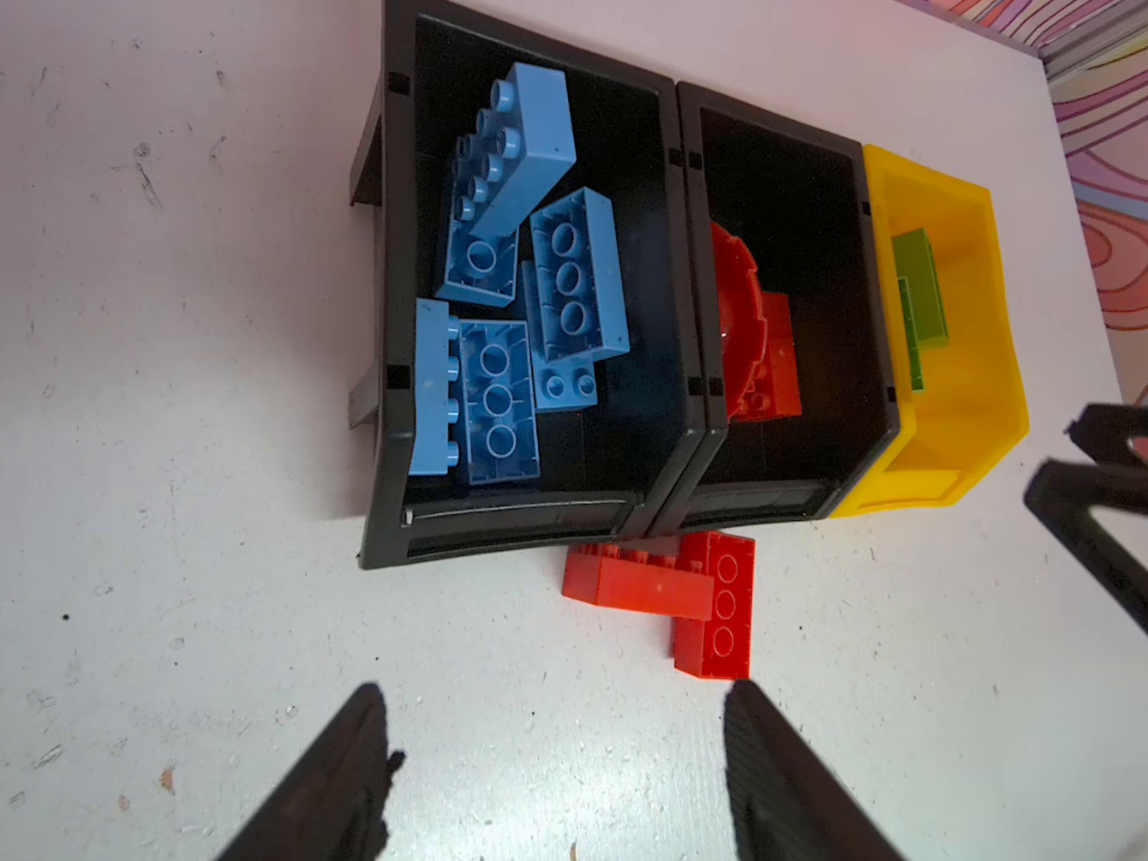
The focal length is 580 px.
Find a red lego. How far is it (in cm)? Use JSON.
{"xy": [630, 580], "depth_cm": 25.5}
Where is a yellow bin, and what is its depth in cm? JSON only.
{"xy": [966, 415], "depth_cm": 36.2}
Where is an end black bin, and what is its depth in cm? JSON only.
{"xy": [618, 451], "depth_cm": 25.5}
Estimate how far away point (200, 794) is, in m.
0.197
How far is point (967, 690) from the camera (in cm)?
38.9
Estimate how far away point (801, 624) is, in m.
0.331
